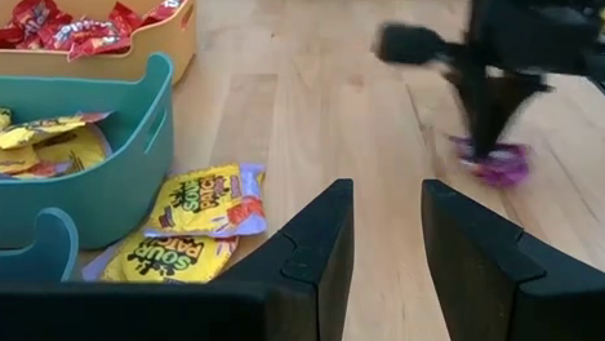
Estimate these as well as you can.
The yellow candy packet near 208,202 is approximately 7.2 cm in width.
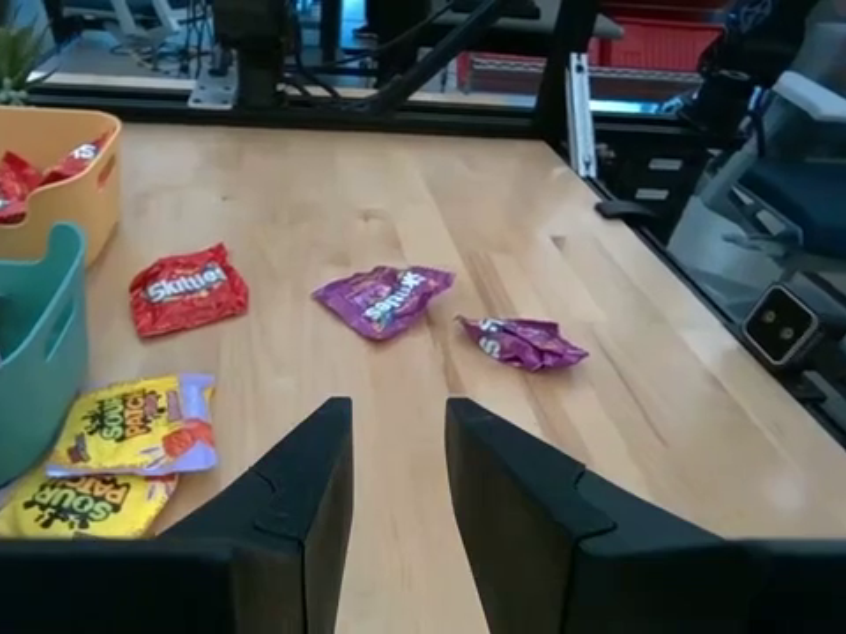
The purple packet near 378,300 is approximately 8.5 cm in width.
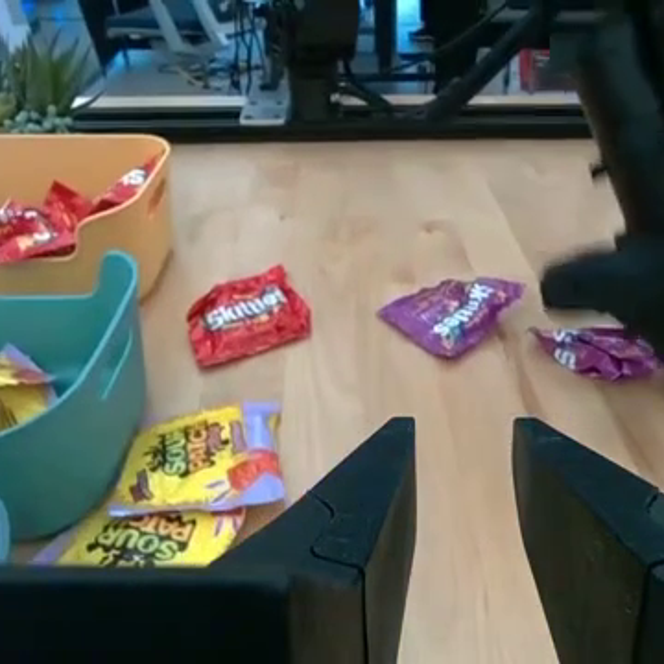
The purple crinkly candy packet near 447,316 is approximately 8.5 cm in width.
